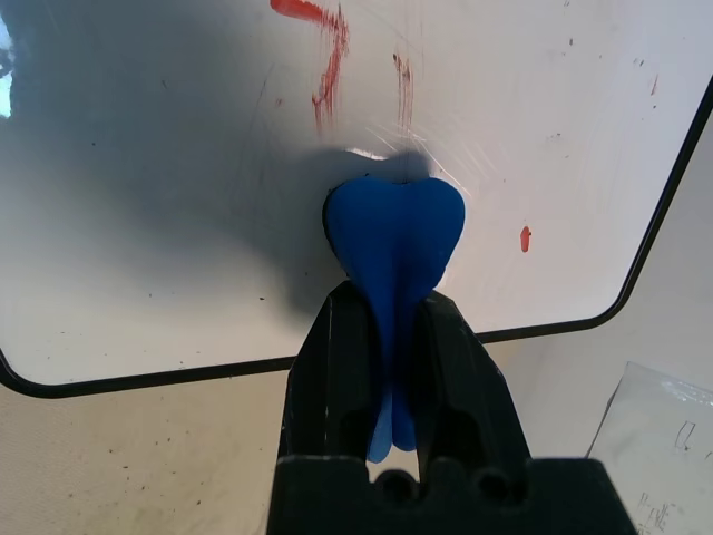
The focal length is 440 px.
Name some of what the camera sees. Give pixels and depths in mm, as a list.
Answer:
- eraser (397,239): 109 mm

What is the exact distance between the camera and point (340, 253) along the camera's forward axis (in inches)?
4.32

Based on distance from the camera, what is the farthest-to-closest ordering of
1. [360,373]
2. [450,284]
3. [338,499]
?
1. [450,284]
2. [360,373]
3. [338,499]

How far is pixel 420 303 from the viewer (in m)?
0.109

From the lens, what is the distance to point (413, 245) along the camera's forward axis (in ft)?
0.357

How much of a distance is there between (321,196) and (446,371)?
0.061 meters

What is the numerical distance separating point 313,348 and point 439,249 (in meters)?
0.040

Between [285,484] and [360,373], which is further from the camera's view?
[360,373]

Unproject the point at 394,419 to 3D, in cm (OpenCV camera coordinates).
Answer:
(1.2, 4.0, 11.4)

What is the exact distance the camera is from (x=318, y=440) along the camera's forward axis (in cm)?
7.4

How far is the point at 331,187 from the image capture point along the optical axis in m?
0.123

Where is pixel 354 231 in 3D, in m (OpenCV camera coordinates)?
(0.001, -0.009, 0.108)

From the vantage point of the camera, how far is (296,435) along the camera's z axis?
0.076 m

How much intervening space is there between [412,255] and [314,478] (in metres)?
0.062

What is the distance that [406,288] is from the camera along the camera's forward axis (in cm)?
11.0

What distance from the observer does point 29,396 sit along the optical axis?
0.125 meters

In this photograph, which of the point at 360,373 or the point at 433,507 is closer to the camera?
the point at 433,507

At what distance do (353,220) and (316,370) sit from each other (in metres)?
0.038
